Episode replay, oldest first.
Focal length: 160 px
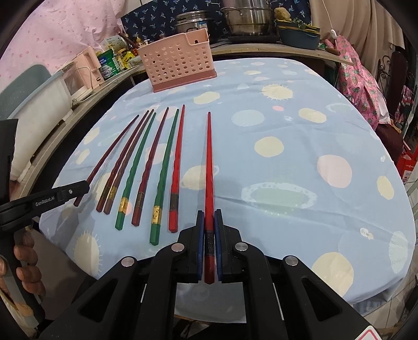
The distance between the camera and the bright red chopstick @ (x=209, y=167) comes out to 17cm.
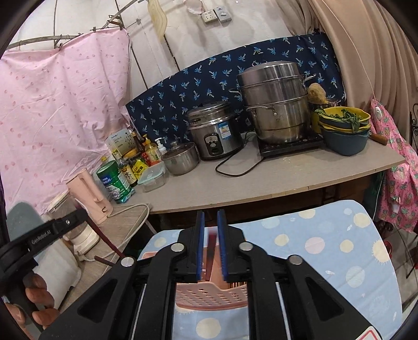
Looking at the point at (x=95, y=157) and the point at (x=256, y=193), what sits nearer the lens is the point at (x=256, y=193).
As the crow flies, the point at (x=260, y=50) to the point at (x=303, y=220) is 88cm.
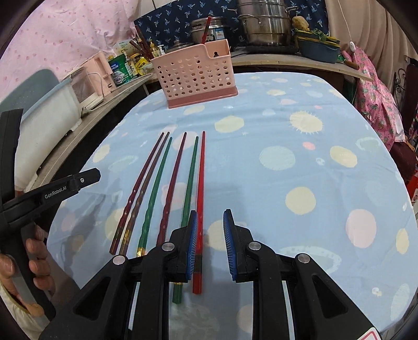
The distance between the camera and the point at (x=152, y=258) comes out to 7cm.
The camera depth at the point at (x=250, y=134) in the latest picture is 24cm.
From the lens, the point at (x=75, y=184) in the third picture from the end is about 16cm away.
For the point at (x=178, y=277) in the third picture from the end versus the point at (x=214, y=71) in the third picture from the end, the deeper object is the point at (x=214, y=71) in the third picture from the end.
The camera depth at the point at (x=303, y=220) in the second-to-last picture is 36cm.
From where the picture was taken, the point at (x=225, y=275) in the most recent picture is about 13cm away.
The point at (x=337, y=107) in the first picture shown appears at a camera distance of 21cm.
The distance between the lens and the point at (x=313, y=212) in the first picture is 12cm.
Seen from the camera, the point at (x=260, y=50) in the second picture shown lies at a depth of 68cm.
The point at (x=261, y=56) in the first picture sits 52cm from the camera.
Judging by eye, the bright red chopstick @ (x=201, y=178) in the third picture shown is 21cm from the camera.
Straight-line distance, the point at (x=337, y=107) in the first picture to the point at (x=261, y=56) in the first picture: 50cm.
